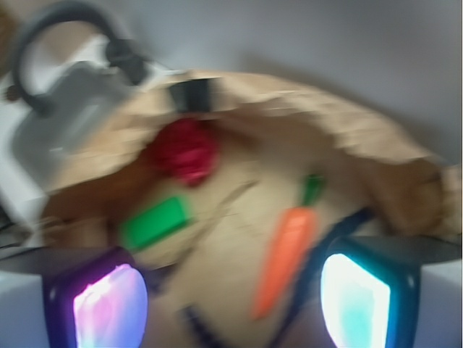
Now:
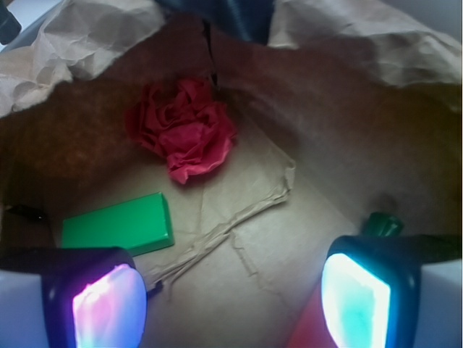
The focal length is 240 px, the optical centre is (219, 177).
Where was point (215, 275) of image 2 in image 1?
[223, 233]
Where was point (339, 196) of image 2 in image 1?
[290, 170]
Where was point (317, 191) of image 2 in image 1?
[275, 169]
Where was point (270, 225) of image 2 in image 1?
[250, 196]
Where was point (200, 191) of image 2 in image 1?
[204, 186]
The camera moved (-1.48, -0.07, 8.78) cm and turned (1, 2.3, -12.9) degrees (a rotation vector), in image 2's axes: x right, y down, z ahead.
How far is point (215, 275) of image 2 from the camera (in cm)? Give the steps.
Same point in image 1: (223, 233)
Lens distortion: small
Corrected for the turn = (223, 233) rotated by (-1, -2.3, 12.9) degrees = (200, 236)
Parallax in y = 236 - 275 = -39 px
Pixels from centre = 236 - 177 = 59 px
Depth = (focal length · move down - pixels from centre · move ahead) / parallax = (240 · (-0.07) - 59 · 8.78) / (-39) = (-16.8 - 518.02) / (-39) = -534.82 / (-39) = 13.7 cm
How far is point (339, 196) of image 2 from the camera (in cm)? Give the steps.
Same point in image 1: (290, 170)
Lens distortion: small
Corrected for the turn = (290, 170) rotated by (-1, -2.3, 12.9) degrees = (279, 189)
Parallax in x = 279 - 339 = -60 px
Pixels from centre = 279 - 219 = 60 px
Depth = (focal length · move right - pixels from centre · move ahead) / parallax = (240 · (-1.48) - 60 · 8.78) / (-60) = (-355.2 - 526.8) / (-60) = -882 / (-60) = 14.7 cm
